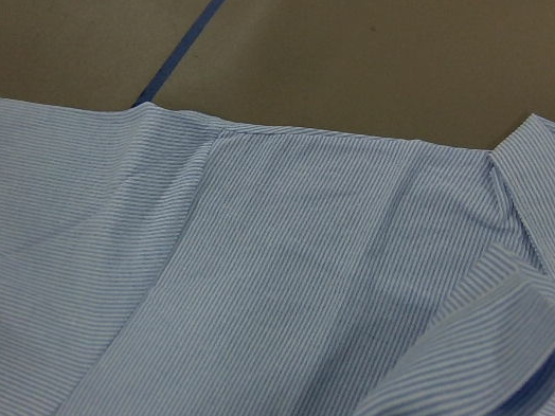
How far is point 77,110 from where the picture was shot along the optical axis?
0.354 m

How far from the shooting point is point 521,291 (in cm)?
19.9

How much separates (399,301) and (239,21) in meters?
0.235

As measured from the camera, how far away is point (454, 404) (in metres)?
0.163

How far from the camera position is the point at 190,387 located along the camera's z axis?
0.893 ft

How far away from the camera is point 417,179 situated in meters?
0.300

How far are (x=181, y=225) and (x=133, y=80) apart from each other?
123 millimetres

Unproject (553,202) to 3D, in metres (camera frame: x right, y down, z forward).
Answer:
(0.162, -0.003, 0.280)

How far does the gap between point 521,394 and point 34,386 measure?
0.831 feet

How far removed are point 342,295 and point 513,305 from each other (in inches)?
4.08

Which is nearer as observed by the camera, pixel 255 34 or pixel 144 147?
pixel 144 147

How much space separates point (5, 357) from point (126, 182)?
123mm

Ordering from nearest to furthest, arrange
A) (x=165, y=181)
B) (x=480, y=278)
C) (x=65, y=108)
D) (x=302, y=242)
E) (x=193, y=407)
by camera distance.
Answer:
(x=480, y=278) < (x=193, y=407) < (x=302, y=242) < (x=165, y=181) < (x=65, y=108)

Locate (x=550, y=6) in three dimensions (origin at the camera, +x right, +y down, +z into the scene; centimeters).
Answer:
(19.3, -14.3, 33.6)

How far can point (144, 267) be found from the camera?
0.302m

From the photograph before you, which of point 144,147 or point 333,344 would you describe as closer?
point 333,344

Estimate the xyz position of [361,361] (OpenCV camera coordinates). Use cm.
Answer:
(4.6, 8.3, 26.5)

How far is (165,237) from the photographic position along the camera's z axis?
308mm

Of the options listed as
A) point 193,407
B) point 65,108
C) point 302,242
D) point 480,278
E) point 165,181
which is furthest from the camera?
point 65,108

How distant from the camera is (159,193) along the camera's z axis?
0.318 meters

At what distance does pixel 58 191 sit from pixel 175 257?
0.096 metres

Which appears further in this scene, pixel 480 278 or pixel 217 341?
pixel 217 341

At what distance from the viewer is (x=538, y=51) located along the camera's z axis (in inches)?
12.75
